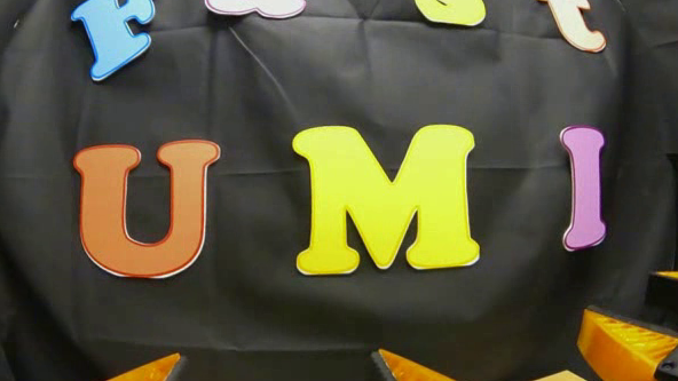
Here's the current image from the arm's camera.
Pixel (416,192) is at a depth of 65.0 centimeters.
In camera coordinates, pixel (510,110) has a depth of 70.8 centimeters.
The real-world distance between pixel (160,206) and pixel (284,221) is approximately 22.7 centimeters.
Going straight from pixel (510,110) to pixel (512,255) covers 33.9 centimeters.
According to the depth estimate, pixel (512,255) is 65.8 centimeters from the camera.
